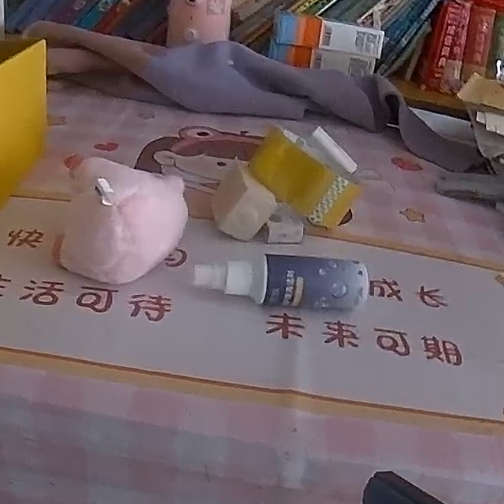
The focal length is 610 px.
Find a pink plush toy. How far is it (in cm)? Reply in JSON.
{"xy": [123, 226], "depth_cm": 36.8}
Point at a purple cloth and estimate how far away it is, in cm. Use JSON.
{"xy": [238, 79], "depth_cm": 68.2}
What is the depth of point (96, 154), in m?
0.58
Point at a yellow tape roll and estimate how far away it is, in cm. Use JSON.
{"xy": [302, 174], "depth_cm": 44.7}
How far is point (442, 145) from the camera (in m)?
0.67
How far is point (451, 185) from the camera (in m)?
0.58
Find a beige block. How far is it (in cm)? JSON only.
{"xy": [242, 198], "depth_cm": 44.2}
